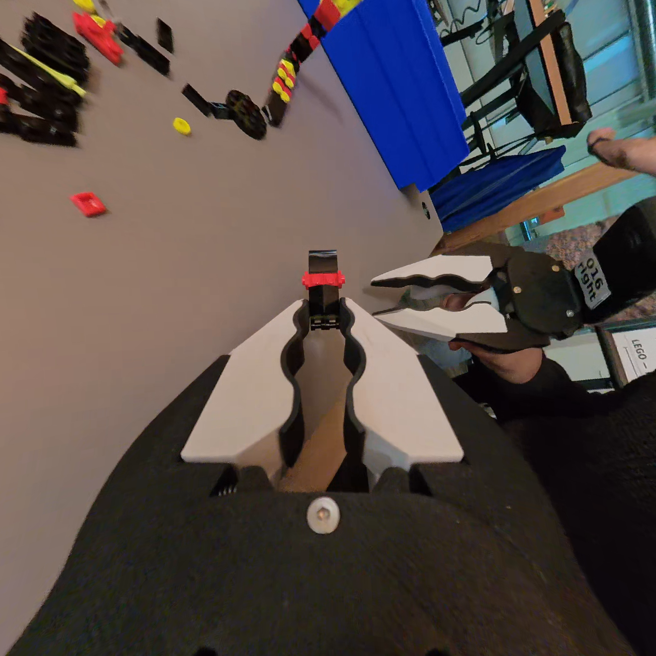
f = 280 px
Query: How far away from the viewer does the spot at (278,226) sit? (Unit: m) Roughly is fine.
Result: Close to 0.20 m.
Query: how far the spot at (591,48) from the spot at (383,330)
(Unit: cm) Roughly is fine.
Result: Around 752 cm.
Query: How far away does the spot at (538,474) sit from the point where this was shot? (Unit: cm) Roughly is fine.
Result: I'd say 19 cm.
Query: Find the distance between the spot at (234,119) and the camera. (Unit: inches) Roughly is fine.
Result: Its depth is about 7 in.
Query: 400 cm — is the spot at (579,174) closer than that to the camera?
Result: Yes
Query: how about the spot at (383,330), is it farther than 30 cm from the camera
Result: No
